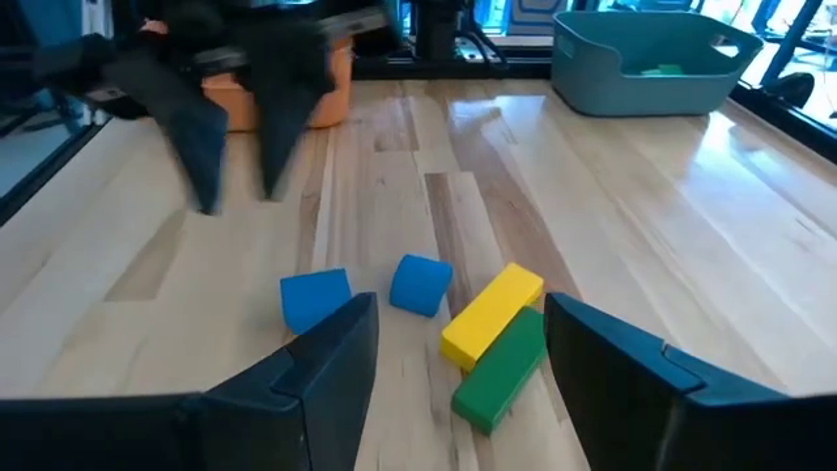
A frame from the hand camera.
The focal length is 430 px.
I'd like to know the width of the yellow bar at [513, 289].
=> 2.3 centimeters
Before I do anything, I need to know how wide the blue cube at [423, 276] is.
=> 3.2 centimeters
